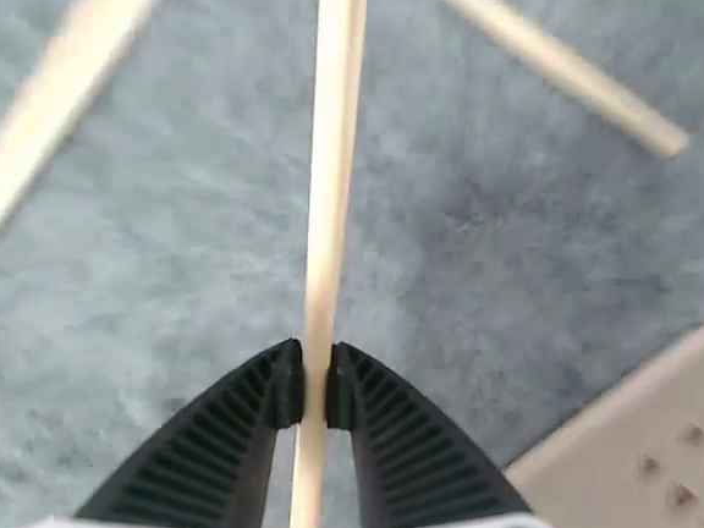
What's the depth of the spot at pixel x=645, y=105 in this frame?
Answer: ~207 millimetres
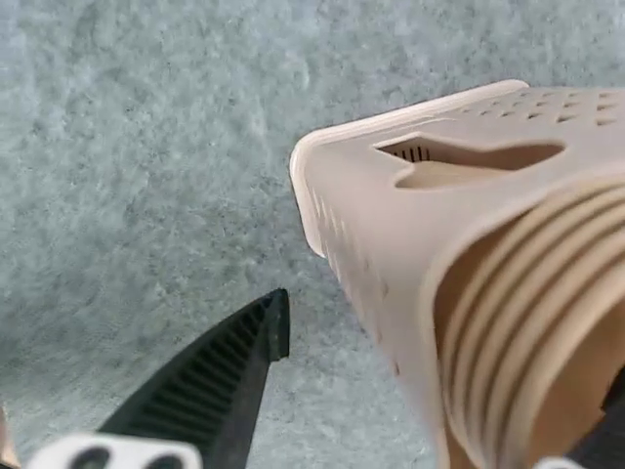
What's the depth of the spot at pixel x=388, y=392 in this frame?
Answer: ~300 millimetres
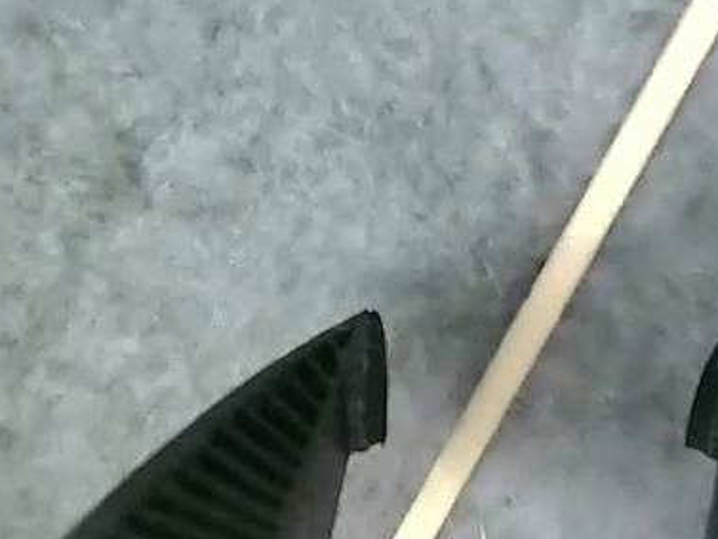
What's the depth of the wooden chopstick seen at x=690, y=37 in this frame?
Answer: ~136 millimetres
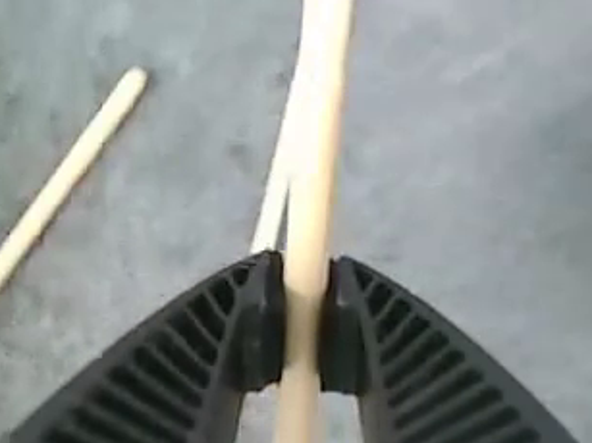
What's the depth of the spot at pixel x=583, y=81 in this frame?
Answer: ~242 millimetres
